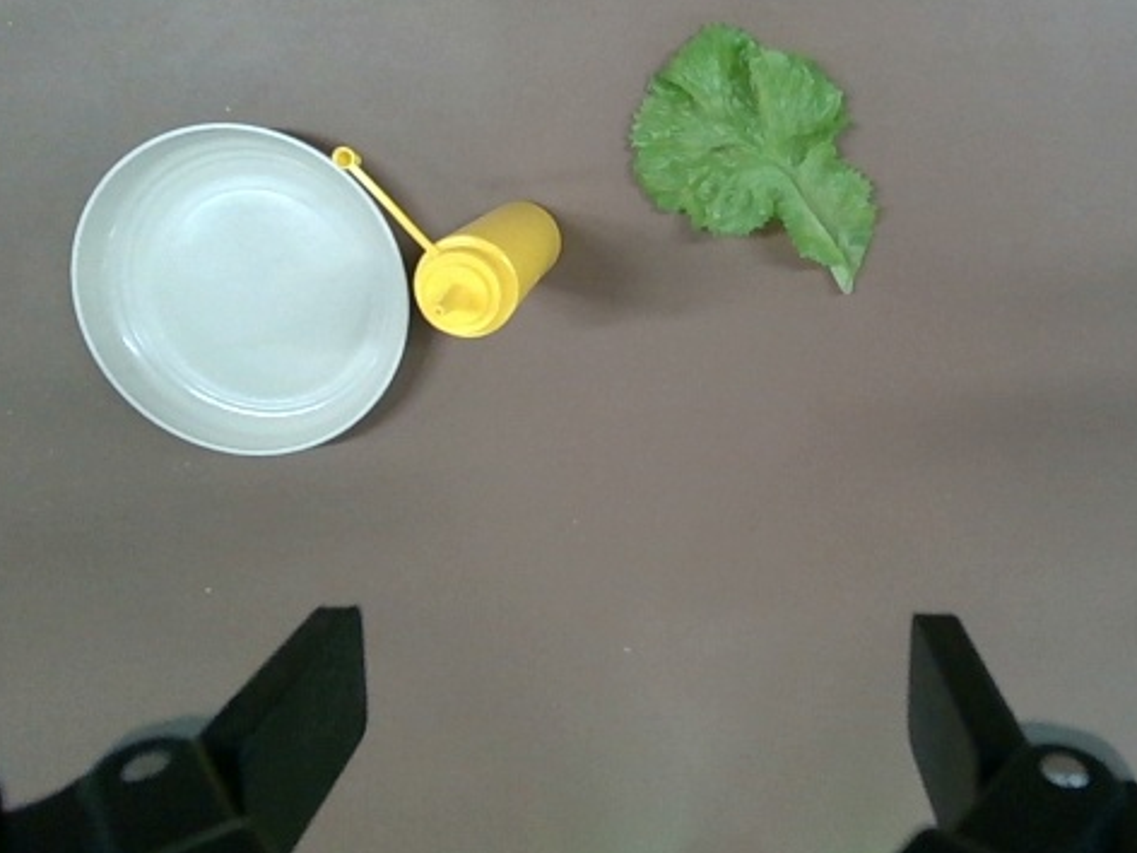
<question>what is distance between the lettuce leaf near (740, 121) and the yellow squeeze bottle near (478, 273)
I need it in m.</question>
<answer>0.195 m</answer>
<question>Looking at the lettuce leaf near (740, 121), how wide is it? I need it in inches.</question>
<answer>5.6 in</answer>
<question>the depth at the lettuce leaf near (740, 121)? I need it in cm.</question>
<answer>53.2 cm</answer>
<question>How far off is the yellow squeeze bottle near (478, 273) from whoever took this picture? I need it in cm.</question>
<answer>40.7 cm</answer>
